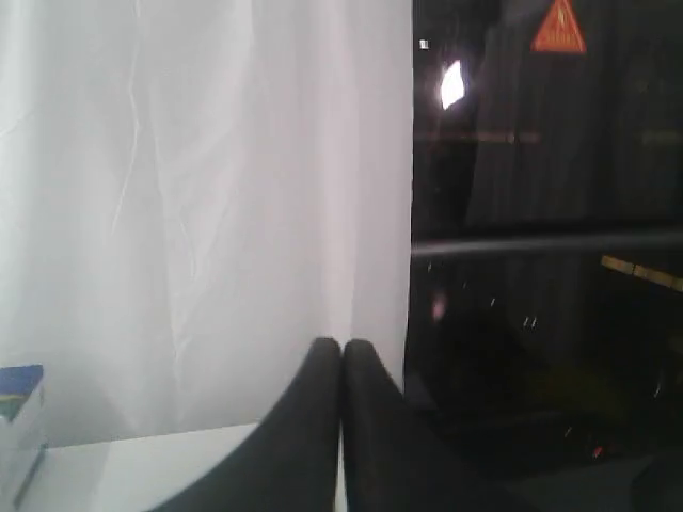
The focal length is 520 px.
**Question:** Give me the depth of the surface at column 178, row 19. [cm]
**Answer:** 72.1 cm.

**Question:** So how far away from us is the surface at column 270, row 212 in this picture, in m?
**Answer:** Maybe 0.799 m.

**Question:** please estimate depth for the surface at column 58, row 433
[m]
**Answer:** It's roughly 0.773 m from the lens.

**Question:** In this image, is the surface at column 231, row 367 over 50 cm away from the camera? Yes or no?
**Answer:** Yes

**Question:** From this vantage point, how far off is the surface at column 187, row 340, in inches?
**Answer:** The surface at column 187, row 340 sits about 31.7 in away.

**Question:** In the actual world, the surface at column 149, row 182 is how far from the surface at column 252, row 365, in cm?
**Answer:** 32.3 cm

